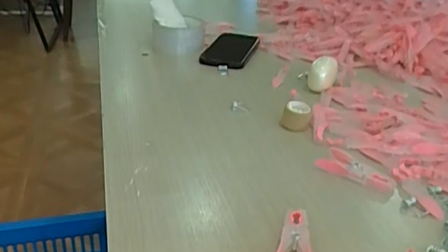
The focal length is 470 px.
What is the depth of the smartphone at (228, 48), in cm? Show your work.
Opposite edges: (199, 61), (259, 39)
Real size across the line of sight ≈ 11.0 cm
Apparent size = √((259 - 199)² + (61 - 39)²) = 64 px
Distance = focal length · real size / apparent size = 470 · 11.0 / 64 = 80.8 cm
